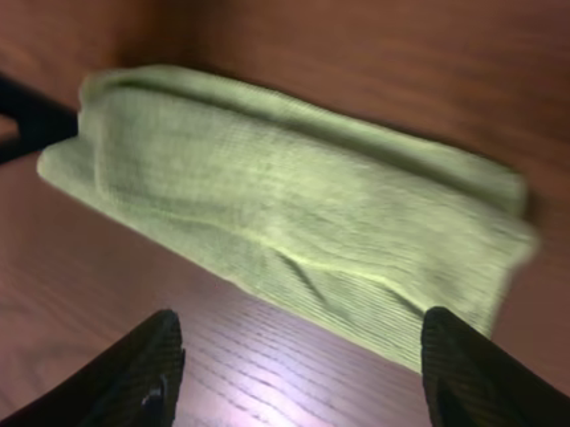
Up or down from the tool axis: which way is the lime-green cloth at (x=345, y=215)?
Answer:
down
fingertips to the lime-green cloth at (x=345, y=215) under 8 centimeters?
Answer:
no
